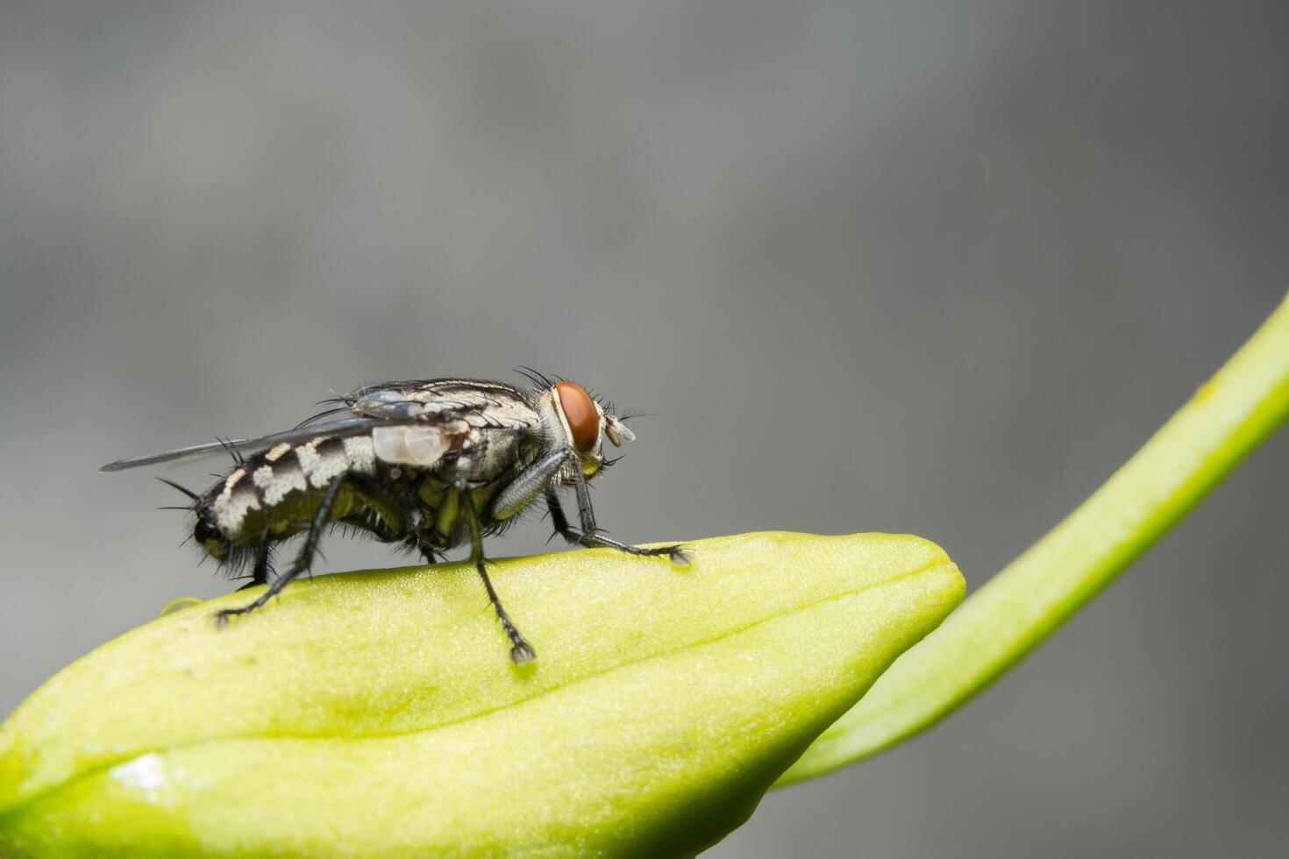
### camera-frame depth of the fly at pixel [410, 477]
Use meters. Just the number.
0.043

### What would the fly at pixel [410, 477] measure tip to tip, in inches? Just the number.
0.5

